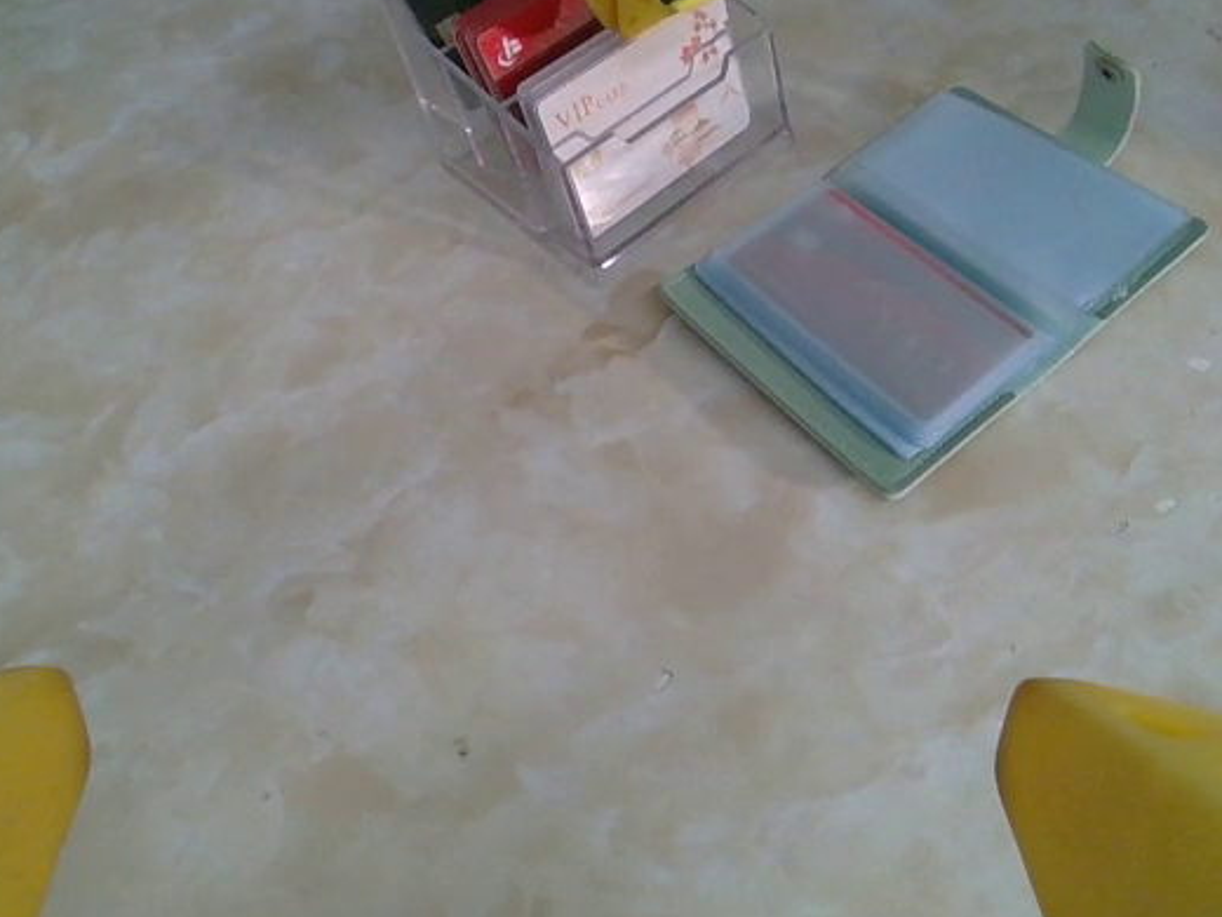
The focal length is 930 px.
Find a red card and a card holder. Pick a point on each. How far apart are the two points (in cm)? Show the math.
Red card: pixel (525, 29), depth ≈ 31.9 cm
Card holder: pixel (591, 189), depth ≈ 31.6 cm
Difference in the image plane ≈ 6.0 cm
Depth difference = 31.9 - 31.6 = 0.3 cm
Total distance = √(difference in the image plane² + depth difference²) = √(6.0² + 0.3²) = 6.0 cm
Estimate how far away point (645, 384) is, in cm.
30.5
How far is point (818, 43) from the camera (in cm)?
39.3
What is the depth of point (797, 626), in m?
0.255
